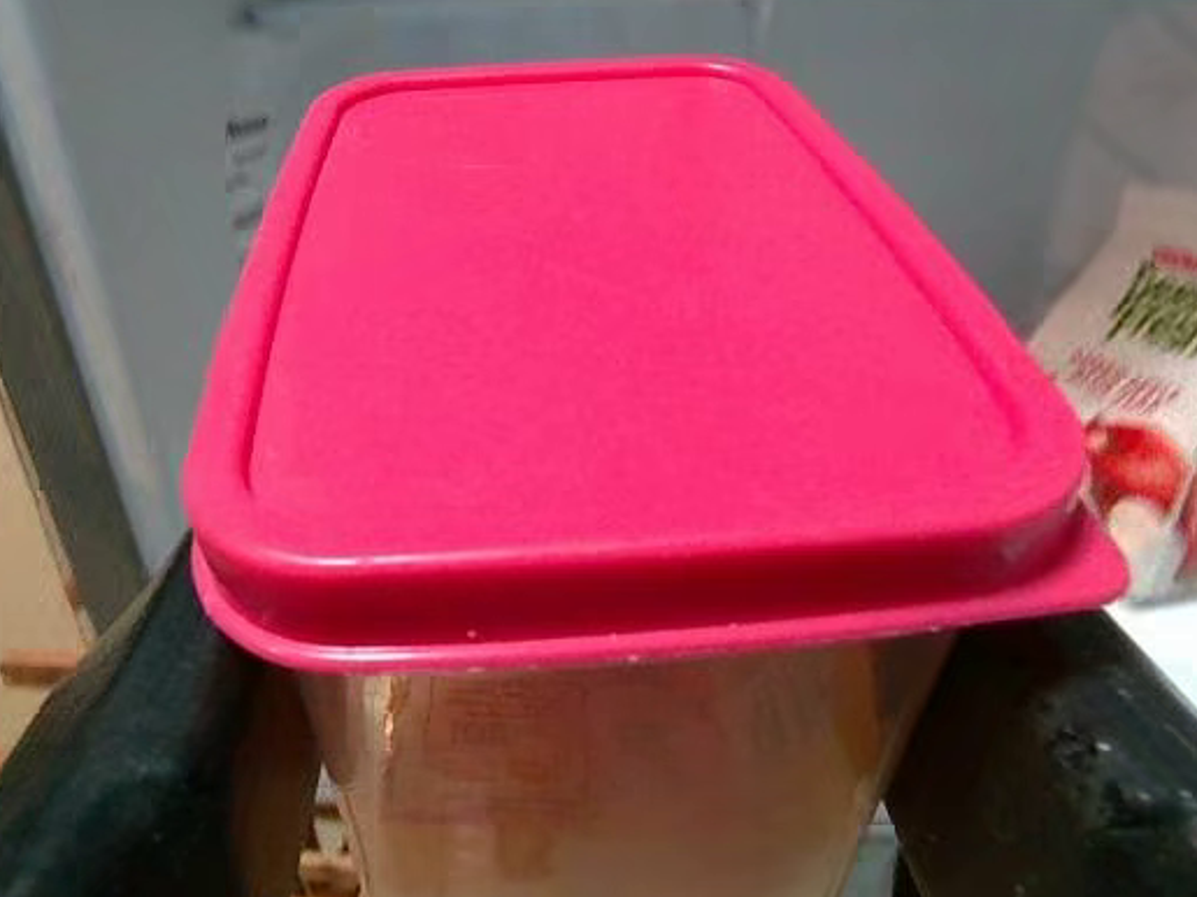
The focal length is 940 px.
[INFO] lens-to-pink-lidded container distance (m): 0.063
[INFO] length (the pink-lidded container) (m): 0.104
